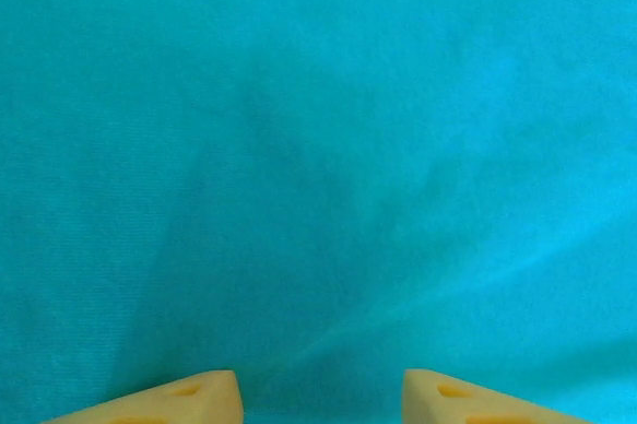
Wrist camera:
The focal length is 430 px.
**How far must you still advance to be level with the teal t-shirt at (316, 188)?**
2.5 centimeters

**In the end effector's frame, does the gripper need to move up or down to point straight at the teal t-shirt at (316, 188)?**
up

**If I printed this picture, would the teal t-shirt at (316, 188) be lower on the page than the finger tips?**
no

